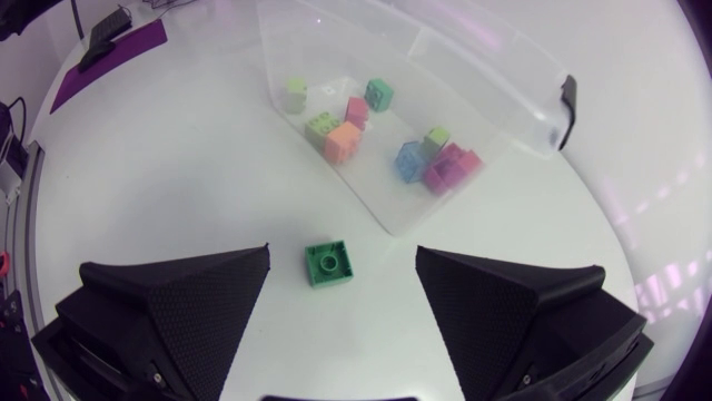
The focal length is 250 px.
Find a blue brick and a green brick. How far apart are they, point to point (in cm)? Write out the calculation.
Blue brick: pixel (412, 163), depth ≈ 15.6 cm
Green brick: pixel (327, 256), depth ≈ 19.1 cm
Difference in the image plane ≈ 8.9 cm
Depth difference = 19.1 - 15.6 = 3.5 cm
Distance = sqrt(difference in the image plane^2 + depth difference^2) = sqrt(8.9^2 + 3.5^2) = 9.6 cm
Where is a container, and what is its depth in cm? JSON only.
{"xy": [461, 81], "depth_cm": 8.5}
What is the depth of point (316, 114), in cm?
22.7
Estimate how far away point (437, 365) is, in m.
0.170
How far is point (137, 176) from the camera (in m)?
0.216
